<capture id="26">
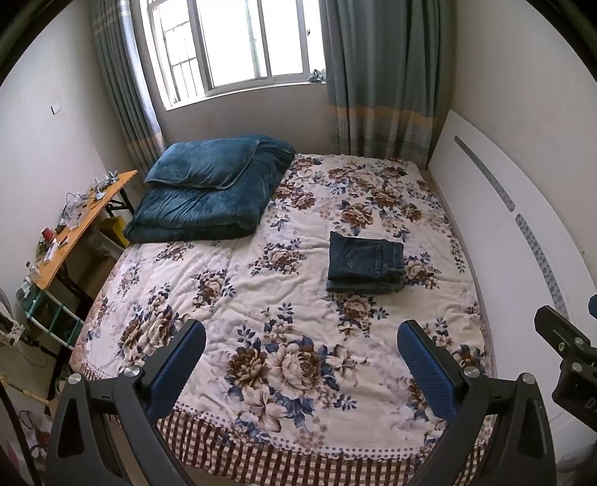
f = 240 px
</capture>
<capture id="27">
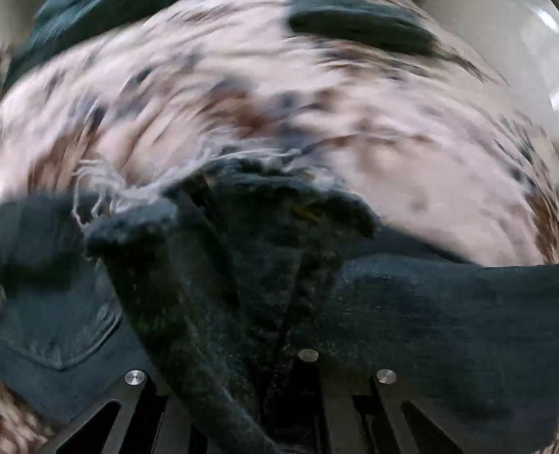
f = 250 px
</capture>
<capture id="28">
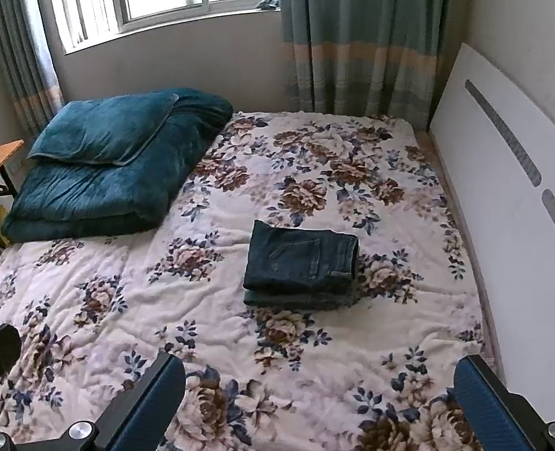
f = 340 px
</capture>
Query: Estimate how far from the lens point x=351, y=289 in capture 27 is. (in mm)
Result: 116 millimetres
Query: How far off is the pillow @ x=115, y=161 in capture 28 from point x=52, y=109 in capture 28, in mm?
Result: 1231 millimetres
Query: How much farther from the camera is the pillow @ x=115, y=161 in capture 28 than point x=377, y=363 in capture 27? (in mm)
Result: 1055 millimetres
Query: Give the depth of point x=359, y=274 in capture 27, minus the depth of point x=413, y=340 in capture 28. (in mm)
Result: -613 millimetres
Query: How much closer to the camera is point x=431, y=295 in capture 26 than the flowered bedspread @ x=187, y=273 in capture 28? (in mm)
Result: 175 millimetres
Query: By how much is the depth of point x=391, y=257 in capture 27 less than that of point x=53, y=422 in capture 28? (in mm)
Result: 503 millimetres
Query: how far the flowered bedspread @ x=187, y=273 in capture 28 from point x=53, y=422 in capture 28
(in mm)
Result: 572 millimetres
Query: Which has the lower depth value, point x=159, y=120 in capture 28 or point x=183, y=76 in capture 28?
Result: point x=159, y=120 in capture 28
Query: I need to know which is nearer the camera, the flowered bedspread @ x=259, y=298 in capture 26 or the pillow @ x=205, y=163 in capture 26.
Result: the flowered bedspread
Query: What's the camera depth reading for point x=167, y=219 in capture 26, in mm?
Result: 1092 millimetres
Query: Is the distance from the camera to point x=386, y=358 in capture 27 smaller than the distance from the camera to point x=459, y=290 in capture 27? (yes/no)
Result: yes
